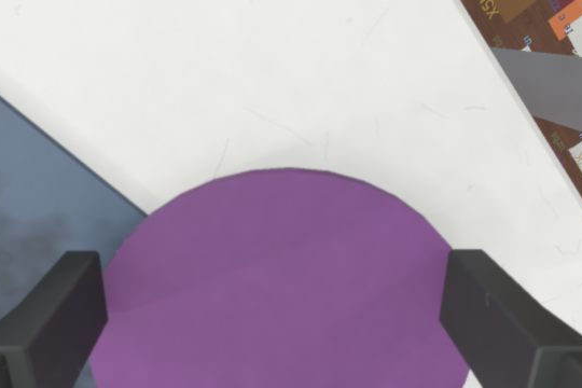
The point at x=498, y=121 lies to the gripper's right.
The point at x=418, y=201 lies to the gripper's right.
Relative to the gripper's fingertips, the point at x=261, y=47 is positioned 0.00 m left, 0.06 m up and 0.01 m forward.
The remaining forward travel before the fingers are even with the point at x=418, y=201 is 0.01 m.
